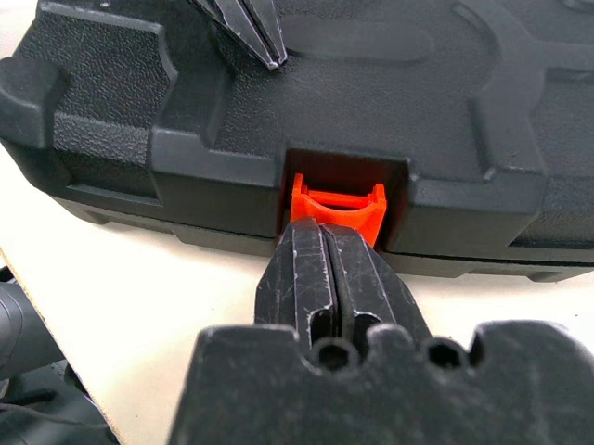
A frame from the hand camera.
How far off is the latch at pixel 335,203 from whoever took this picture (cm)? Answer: 10.0cm
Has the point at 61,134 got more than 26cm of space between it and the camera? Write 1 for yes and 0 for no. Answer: 0
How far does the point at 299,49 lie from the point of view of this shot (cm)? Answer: 12.1cm
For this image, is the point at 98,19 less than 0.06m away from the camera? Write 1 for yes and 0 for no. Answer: 0
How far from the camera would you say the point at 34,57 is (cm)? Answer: 11.2cm
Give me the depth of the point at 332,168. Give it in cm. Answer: 10.4cm
